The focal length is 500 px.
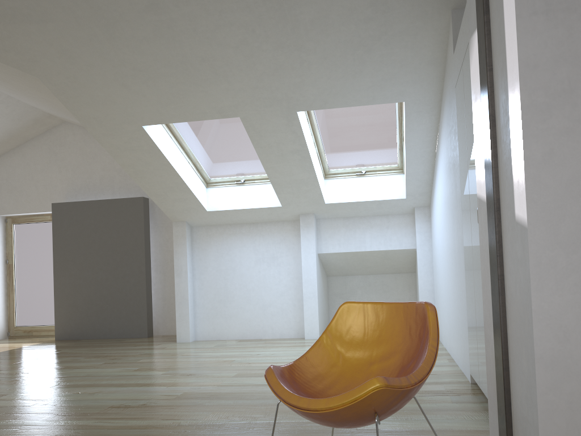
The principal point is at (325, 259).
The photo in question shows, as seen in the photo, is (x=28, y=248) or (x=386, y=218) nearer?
(x=386, y=218)

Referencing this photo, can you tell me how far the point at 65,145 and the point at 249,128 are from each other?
5011 mm

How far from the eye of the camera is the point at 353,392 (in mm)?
1809

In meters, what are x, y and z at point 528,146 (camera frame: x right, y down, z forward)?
(0.53, -0.30, 1.32)

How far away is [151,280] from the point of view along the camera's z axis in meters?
8.16

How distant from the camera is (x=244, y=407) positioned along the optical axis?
3.37m

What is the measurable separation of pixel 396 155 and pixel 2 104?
5.90 m

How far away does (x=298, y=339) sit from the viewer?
6.88 m

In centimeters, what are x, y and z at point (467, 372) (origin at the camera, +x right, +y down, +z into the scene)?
(111, 89, 395)

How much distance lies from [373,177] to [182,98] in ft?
8.84

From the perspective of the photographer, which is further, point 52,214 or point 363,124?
point 52,214

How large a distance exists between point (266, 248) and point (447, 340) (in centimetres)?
301

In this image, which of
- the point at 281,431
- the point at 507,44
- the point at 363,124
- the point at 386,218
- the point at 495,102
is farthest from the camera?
the point at 386,218

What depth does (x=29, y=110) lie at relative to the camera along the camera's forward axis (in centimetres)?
789

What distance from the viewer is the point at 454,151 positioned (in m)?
4.10

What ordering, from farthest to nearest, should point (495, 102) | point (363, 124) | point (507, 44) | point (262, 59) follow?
point (363, 124) > point (262, 59) > point (495, 102) > point (507, 44)

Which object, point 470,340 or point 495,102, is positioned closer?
point 495,102

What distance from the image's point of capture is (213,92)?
4742 mm

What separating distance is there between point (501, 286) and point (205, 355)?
473cm

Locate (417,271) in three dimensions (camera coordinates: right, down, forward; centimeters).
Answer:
(126, 16, 693)

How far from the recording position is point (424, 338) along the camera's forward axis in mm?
2165

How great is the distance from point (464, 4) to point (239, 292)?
474 centimetres

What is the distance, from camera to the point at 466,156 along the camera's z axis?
3.42 metres
